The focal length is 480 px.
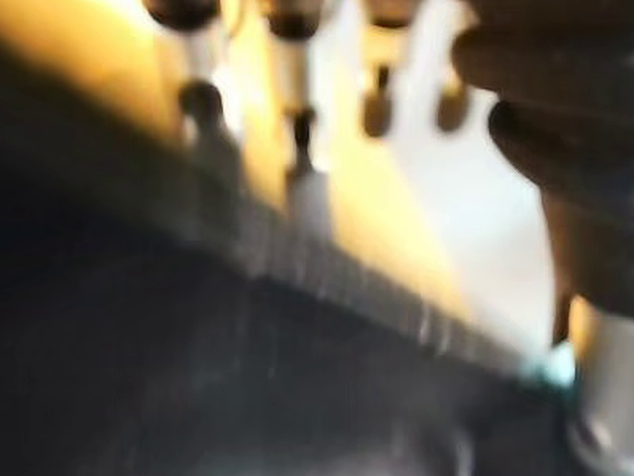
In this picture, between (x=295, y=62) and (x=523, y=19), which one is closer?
(x=523, y=19)

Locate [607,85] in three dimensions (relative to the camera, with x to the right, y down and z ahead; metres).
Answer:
(0.037, -0.019, 0.061)

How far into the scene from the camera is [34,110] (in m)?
0.085

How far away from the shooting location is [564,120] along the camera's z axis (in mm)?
73

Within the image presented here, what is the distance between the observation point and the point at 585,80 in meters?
0.062

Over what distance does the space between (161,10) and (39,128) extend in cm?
4.5

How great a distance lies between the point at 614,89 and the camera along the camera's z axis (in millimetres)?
60

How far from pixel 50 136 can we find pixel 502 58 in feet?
0.252

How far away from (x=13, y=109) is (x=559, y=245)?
10.8cm

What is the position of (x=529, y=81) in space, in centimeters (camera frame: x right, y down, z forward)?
(3.1, -2.3, 6.9)

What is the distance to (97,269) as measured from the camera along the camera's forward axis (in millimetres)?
90

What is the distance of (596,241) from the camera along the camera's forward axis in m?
0.086

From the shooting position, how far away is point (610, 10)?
0.187 feet

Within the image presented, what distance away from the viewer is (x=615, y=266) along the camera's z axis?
0.087m

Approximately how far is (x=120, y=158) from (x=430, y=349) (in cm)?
8.2

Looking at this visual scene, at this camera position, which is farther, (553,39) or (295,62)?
(295,62)
